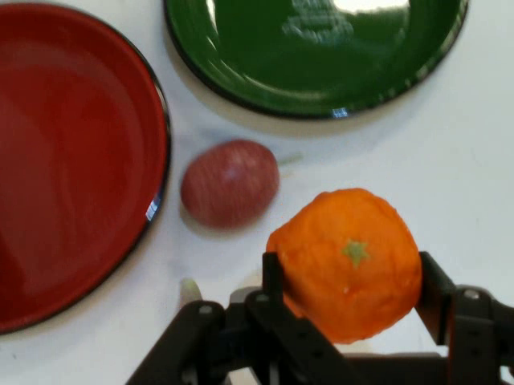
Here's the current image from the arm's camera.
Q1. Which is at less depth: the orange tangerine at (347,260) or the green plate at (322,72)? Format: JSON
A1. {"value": "orange tangerine"}

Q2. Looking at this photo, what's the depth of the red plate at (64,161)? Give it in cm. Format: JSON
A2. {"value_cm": 36.1}

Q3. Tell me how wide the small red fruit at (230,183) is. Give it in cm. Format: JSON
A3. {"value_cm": 6.9}

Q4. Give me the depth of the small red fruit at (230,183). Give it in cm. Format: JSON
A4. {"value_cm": 31.0}

